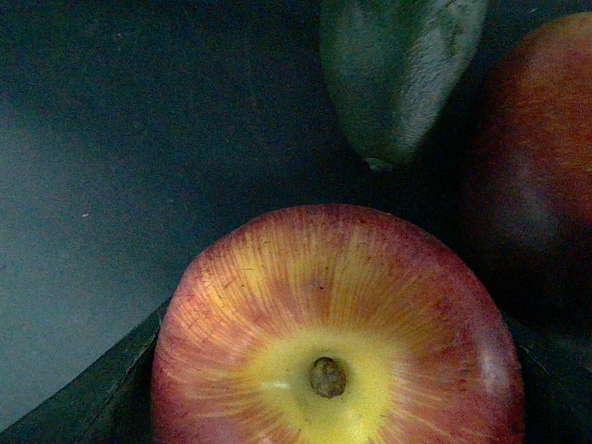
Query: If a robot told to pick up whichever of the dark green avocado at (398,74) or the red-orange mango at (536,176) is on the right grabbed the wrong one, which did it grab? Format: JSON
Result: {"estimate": "the dark green avocado"}
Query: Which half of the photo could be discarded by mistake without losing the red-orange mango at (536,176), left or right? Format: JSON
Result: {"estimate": "left"}
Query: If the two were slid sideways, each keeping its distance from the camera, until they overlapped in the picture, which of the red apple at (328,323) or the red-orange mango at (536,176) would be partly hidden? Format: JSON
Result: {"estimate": "the red-orange mango"}
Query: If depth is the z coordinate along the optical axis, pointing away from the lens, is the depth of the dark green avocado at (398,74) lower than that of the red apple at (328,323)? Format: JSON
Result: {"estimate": "no"}
